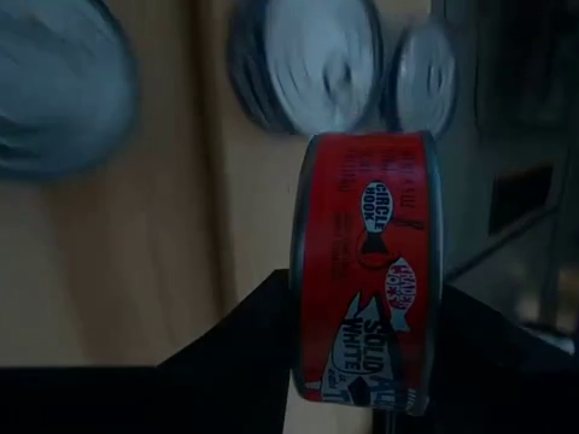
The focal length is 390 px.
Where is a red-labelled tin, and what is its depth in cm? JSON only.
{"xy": [366, 258], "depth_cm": 8.2}
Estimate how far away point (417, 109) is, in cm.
26.2
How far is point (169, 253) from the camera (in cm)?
23.6
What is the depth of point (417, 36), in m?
0.250
